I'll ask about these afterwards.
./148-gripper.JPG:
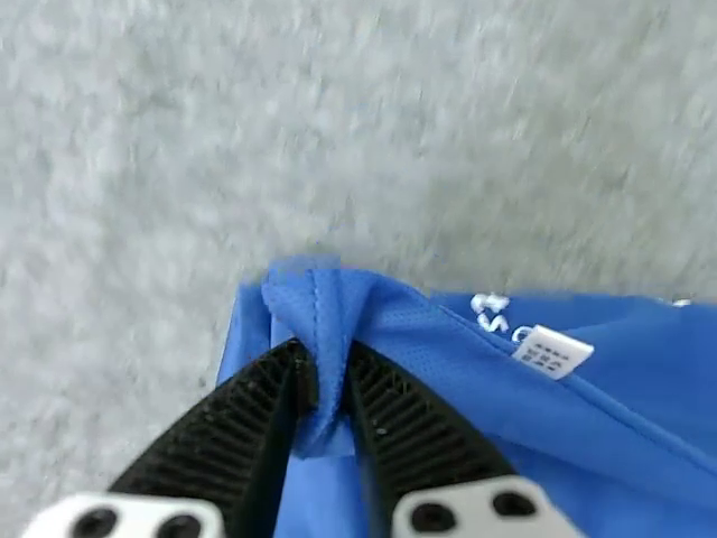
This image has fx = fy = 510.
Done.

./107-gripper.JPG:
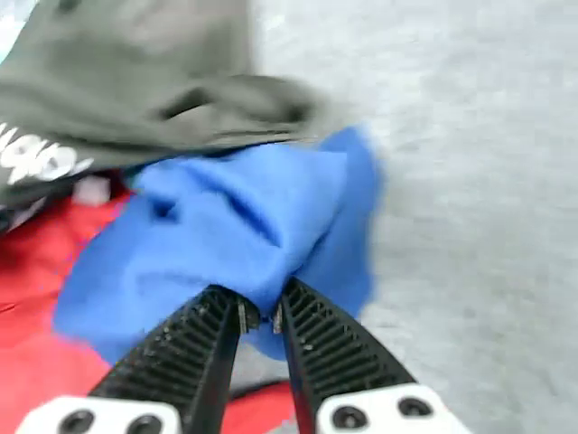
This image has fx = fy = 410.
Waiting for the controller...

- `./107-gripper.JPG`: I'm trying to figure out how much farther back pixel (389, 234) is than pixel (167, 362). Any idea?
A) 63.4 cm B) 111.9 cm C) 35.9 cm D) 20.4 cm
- D
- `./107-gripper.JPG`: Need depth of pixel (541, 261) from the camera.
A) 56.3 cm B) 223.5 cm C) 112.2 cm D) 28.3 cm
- D
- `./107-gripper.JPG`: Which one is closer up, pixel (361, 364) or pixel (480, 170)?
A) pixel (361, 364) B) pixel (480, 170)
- A
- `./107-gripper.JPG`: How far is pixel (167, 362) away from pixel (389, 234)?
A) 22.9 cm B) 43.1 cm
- A
